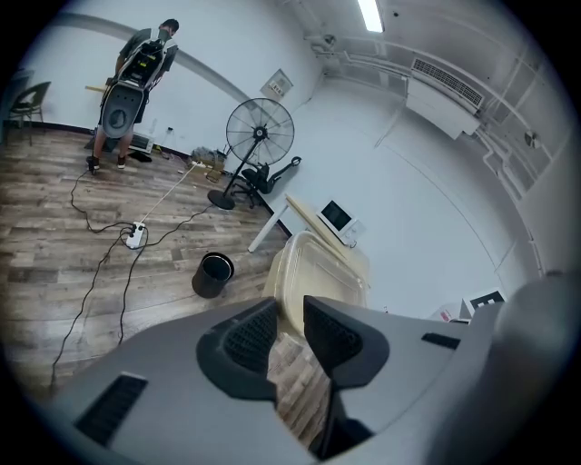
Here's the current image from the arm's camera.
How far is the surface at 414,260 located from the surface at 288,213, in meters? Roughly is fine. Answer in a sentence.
From the surface at 414,260 to the surface at 288,213 it is 2.2 meters.

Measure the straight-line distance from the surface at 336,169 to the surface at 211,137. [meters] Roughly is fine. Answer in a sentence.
The vector from the surface at 336,169 to the surface at 211,137 has a length of 2.3 meters.

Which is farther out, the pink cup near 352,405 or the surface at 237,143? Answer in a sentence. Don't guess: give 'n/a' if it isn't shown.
n/a

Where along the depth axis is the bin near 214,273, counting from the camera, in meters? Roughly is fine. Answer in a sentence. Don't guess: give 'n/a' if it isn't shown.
The z-distance from the camera to the bin near 214,273 is 1.0 meters.

